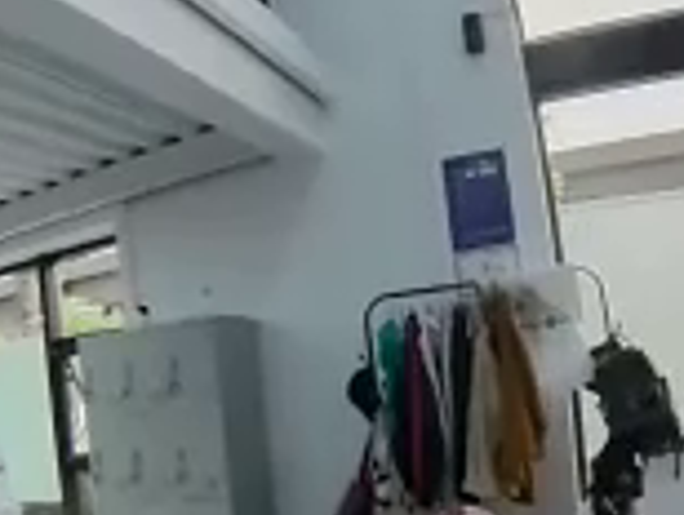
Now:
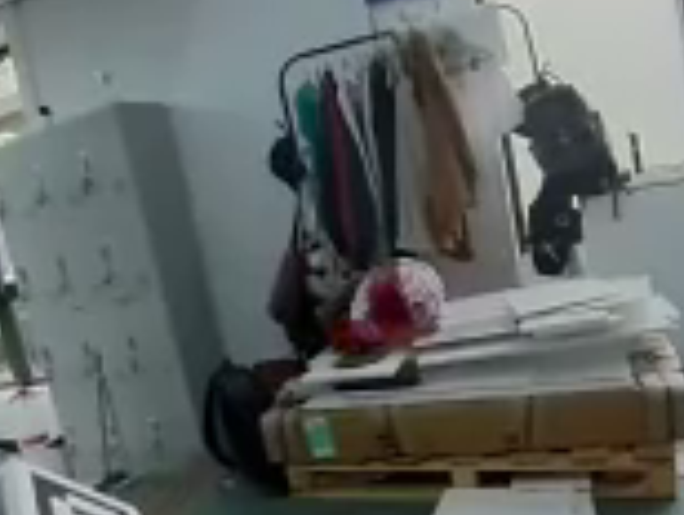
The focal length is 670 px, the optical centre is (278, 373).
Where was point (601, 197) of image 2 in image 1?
[663, 457]
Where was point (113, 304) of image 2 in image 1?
[180, 500]
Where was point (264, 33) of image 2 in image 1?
[355, 266]
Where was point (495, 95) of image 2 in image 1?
[568, 352]
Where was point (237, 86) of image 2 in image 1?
[325, 312]
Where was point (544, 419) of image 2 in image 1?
out of view
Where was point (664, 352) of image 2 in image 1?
out of view
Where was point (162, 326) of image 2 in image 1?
out of view
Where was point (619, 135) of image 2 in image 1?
out of view
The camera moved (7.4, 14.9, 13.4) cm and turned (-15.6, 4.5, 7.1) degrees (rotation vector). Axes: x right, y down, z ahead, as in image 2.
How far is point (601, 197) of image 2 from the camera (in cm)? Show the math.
Same point in image 1: (663, 457)
Lens distortion: too large to triangulate
Estimated depth: about 239.1 cm
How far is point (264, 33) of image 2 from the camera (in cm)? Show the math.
Same point in image 1: (355, 266)
Lens distortion: too large to triangulate
Estimated depth: about 292.2 cm
